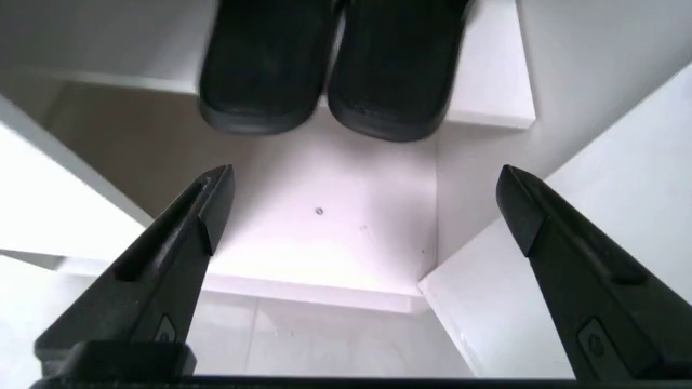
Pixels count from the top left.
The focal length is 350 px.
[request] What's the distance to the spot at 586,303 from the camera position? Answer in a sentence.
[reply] The spot at 586,303 sits about 8 centimetres away.
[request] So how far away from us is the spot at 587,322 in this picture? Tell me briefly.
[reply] Close to 8 centimetres.
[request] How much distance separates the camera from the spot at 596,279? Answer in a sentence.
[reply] I'd say 8 centimetres.
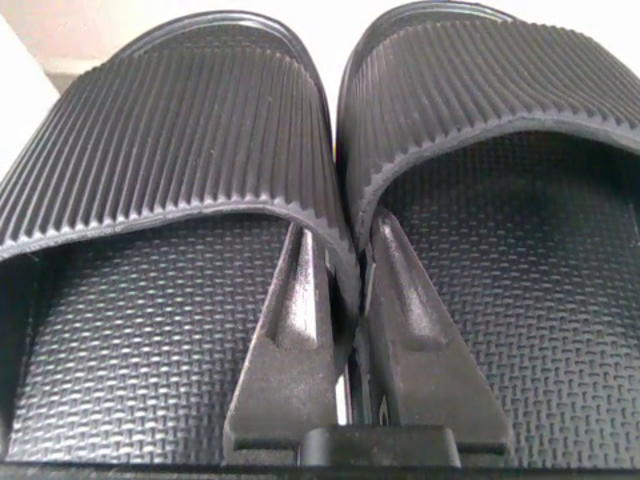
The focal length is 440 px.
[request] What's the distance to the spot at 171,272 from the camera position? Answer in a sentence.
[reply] The spot at 171,272 sits about 13 centimetres away.
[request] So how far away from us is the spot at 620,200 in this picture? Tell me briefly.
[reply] Close to 15 centimetres.
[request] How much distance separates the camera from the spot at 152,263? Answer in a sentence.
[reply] I'd say 13 centimetres.
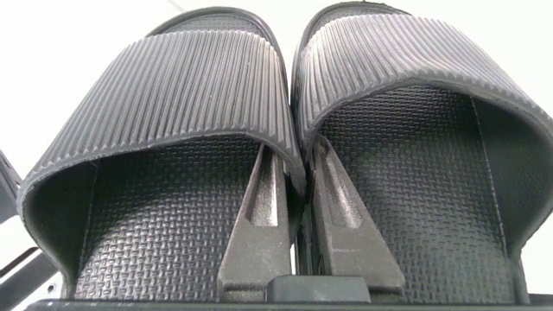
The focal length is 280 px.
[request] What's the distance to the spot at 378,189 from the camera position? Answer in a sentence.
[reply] The spot at 378,189 sits about 11 centimetres away.
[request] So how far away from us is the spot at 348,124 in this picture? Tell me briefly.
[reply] Close to 12 centimetres.
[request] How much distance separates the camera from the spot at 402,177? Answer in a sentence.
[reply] I'd say 11 centimetres.
